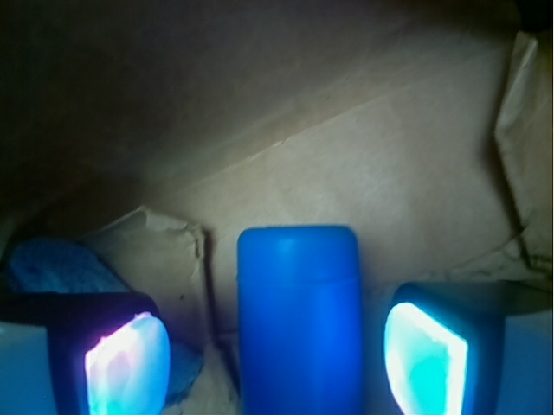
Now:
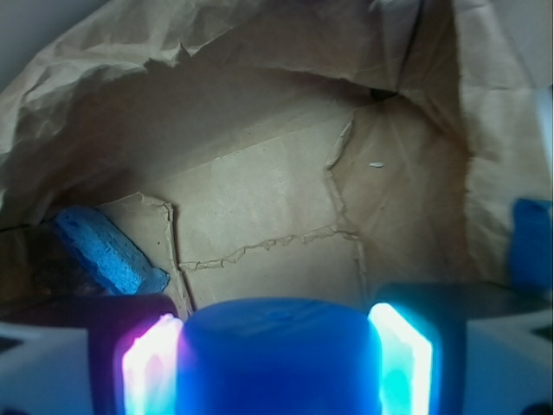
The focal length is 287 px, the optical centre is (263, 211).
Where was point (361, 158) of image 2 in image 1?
[540, 118]
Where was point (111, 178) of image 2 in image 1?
[105, 191]
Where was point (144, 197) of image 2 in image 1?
[150, 216]
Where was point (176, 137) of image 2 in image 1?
[205, 114]
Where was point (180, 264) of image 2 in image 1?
[221, 336]
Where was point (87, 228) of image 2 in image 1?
[52, 278]
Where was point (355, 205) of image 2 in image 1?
[544, 204]
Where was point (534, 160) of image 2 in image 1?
out of view
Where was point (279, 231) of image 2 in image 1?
[403, 264]
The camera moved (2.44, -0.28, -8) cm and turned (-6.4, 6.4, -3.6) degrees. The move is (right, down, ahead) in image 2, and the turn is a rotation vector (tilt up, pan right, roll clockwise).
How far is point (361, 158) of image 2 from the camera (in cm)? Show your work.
Same point in image 1: (540, 118)
Lens distortion: too large to triangulate
Depth by eye ≈ 16.8 cm
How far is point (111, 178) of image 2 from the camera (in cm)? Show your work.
Same point in image 1: (105, 191)
Lens distortion: small
Corrected for the turn = (105, 191) rotated by (6.4, -6.4, 3.6) degrees = (60, 144)
Disparity in x = 60 - 111 = -51 px
Pixels from centre = 60 - 263 = -203 px
Depth = (focal length × move right - pixels from centre × move ahead) / disparity = (287 × 2.44 - (-203) × (-8)) / (-51) = (700.28 - 1624) / (-51) = -923.72 / (-51) = 18.1 cm
